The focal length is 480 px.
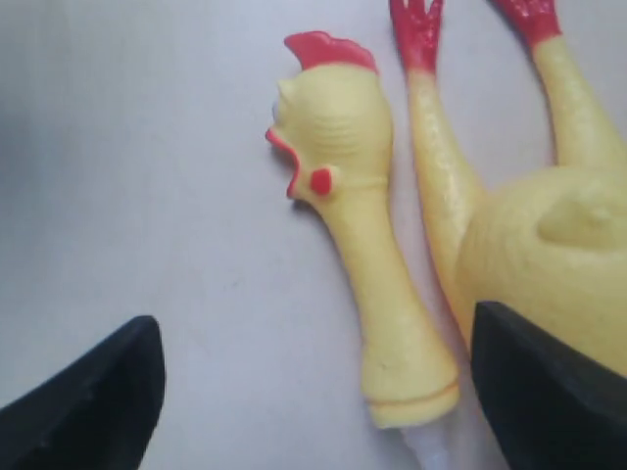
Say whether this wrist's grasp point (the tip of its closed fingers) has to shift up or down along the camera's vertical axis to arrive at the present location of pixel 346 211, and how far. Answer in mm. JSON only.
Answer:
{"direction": "up", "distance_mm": 35}

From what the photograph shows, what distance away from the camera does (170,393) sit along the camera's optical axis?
23.7cm

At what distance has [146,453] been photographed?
235 mm

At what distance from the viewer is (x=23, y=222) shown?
0.25 meters

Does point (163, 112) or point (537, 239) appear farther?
point (163, 112)

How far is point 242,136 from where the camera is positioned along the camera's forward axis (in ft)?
0.79

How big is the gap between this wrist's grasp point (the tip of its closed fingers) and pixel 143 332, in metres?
0.04

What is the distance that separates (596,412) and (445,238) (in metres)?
0.13

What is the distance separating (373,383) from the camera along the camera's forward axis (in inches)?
7.63

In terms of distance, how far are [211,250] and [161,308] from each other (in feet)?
0.12

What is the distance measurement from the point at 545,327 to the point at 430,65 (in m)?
0.13

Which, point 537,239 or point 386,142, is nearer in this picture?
point 537,239

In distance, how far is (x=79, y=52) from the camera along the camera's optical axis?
0.831 ft

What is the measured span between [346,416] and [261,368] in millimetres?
46

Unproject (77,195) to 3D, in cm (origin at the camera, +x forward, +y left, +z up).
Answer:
(24.7, 11.9, 1.0)

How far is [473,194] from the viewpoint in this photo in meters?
0.20

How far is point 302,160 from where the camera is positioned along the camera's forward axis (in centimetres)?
21.6

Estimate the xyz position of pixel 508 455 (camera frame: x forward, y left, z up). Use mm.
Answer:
(103, -42, -51)

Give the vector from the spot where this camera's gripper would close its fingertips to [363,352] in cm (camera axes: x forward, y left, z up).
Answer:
(8.4, -2.0, -2.4)

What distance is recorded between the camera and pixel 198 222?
0.792 feet

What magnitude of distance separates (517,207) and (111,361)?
0.13 metres

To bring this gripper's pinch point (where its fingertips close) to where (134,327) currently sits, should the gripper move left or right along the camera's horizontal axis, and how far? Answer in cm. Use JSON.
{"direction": "left", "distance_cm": 4.1}

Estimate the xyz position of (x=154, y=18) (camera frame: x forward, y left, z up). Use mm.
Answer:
(250, 81, 101)

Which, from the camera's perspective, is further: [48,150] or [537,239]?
[48,150]

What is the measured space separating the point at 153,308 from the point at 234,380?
0.175ft
